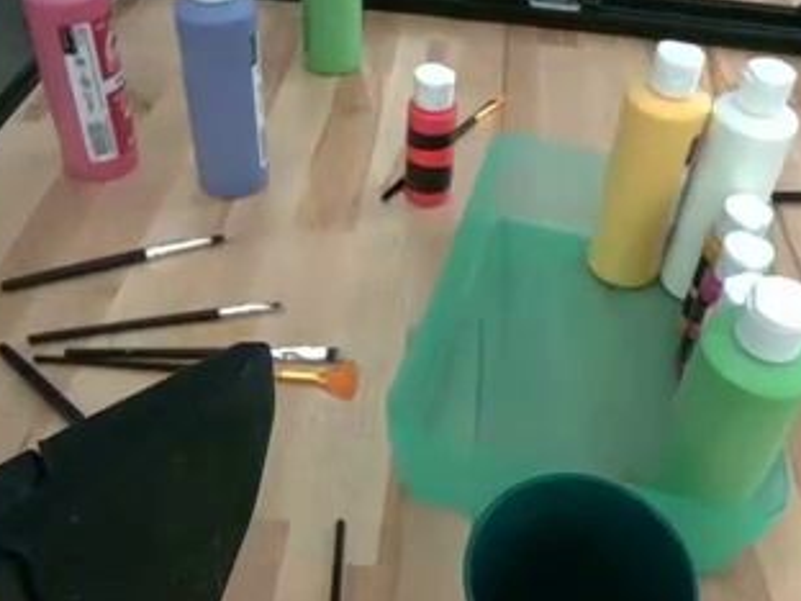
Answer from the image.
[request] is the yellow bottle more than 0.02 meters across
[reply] yep
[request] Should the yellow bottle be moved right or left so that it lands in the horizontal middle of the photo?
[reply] left
